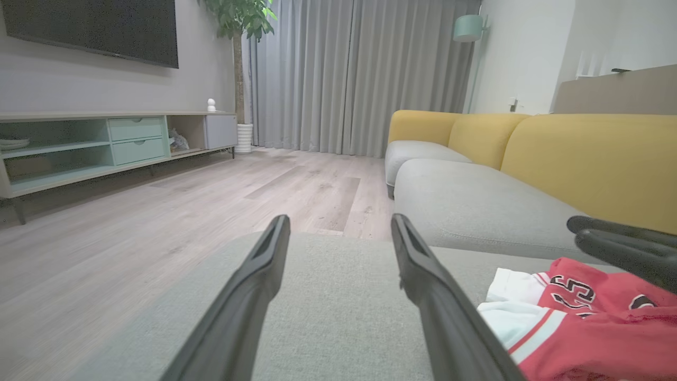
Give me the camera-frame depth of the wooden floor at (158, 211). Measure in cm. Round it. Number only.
141
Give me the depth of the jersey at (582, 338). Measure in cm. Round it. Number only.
21
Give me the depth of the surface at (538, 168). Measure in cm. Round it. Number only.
118
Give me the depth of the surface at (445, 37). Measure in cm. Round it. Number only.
317
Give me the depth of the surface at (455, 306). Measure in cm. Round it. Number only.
6
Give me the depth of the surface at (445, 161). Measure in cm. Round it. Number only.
145
